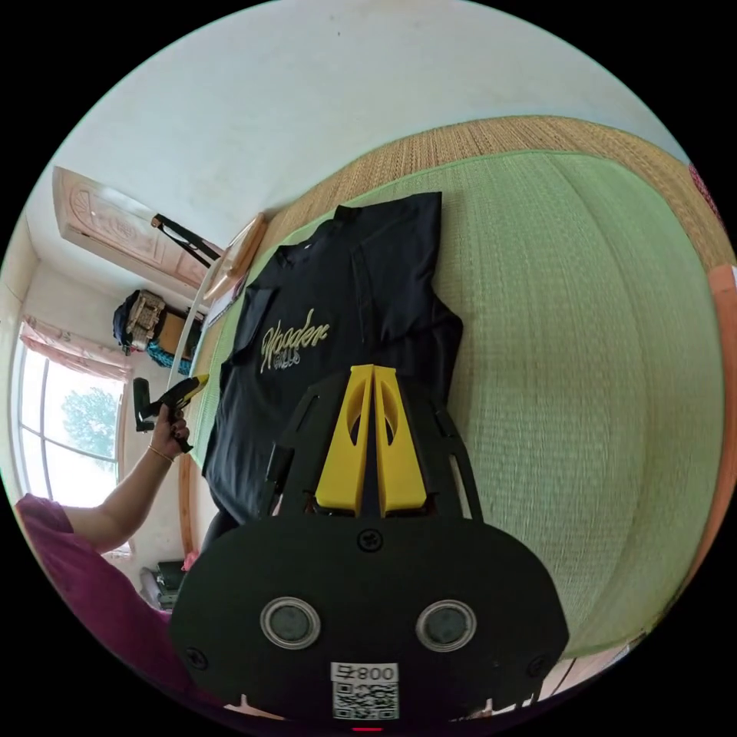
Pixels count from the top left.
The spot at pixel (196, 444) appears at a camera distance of 62.7 cm.
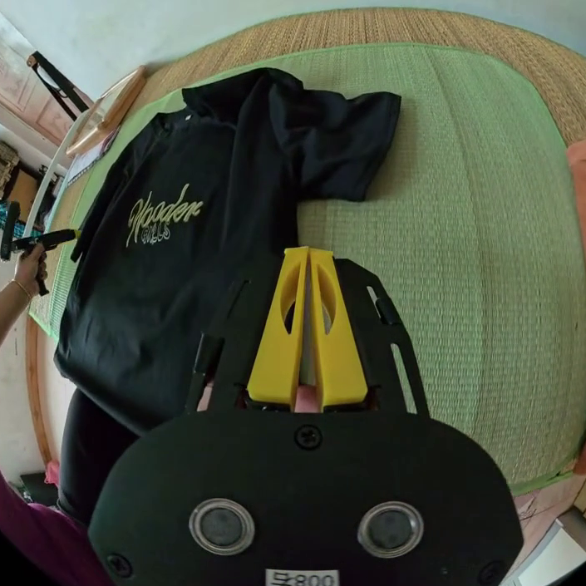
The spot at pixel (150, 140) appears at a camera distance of 48.0 cm.
